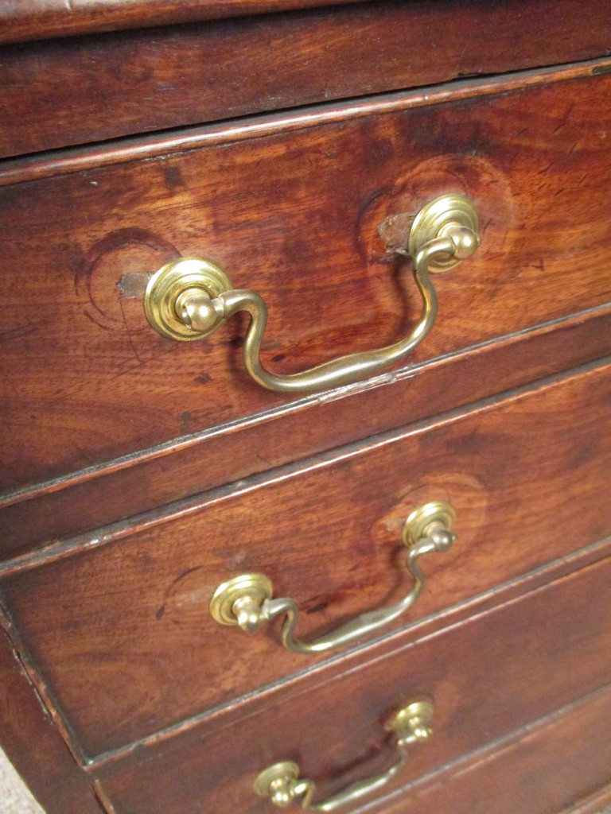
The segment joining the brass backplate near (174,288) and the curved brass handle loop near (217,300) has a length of 2cm.
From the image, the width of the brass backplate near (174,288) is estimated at 3cm.
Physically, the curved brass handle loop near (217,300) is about 11cm in length.
